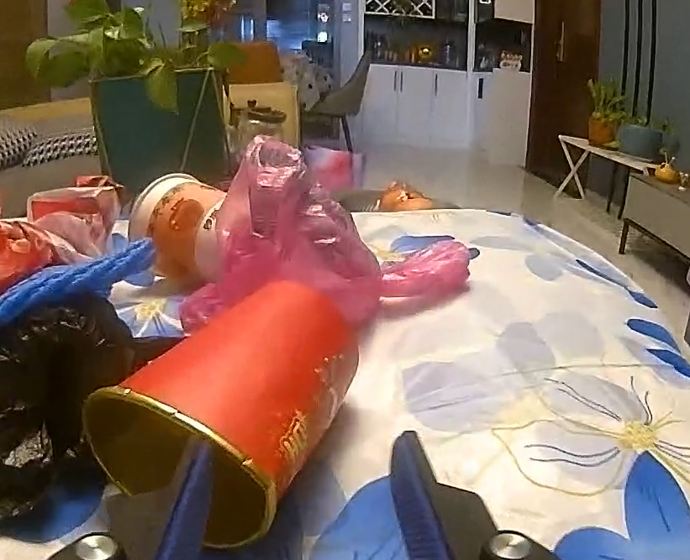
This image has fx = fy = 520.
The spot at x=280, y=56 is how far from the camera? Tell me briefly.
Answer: Along the camera's viewing axis, the spot at x=280, y=56 is 326.2 cm out.
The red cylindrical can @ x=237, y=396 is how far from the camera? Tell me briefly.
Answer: Along the camera's viewing axis, the red cylindrical can @ x=237, y=396 is 13.7 cm out.
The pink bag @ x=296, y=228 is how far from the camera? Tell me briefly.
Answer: Along the camera's viewing axis, the pink bag @ x=296, y=228 is 22.9 cm out.
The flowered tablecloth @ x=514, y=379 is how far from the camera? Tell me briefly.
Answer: Along the camera's viewing axis, the flowered tablecloth @ x=514, y=379 is 20.1 cm out.
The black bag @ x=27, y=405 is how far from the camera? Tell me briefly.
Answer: Along the camera's viewing axis, the black bag @ x=27, y=405 is 15.8 cm out.
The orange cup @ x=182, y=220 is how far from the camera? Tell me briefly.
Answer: Along the camera's viewing axis, the orange cup @ x=182, y=220 is 30.1 cm out.
